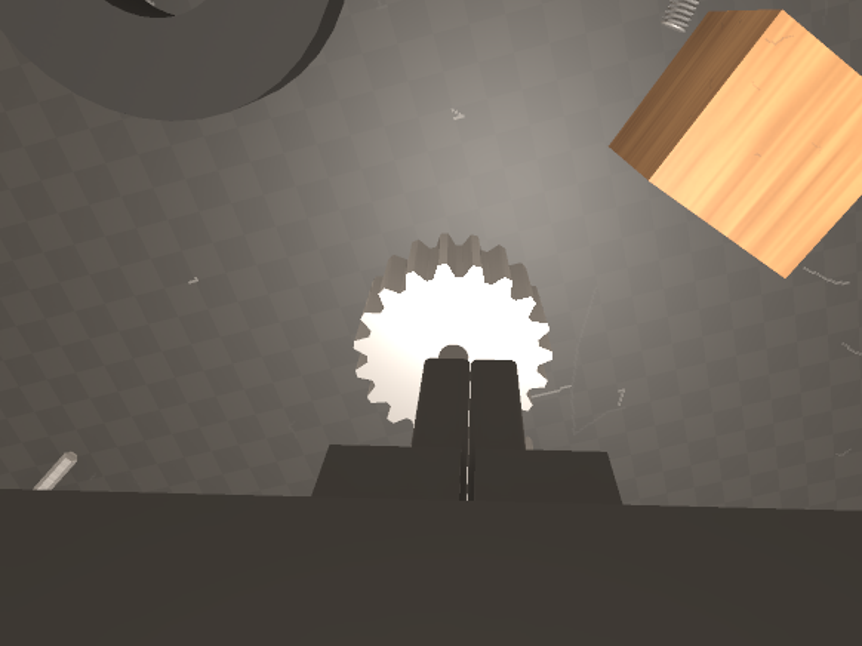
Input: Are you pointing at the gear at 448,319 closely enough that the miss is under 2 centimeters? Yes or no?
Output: Yes
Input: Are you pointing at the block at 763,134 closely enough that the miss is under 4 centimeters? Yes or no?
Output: No
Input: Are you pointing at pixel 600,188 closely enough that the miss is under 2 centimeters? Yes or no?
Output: No
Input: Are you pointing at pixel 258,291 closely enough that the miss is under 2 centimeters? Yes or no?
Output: No
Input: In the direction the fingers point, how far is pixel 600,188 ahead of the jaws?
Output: Around 4.7 centimeters
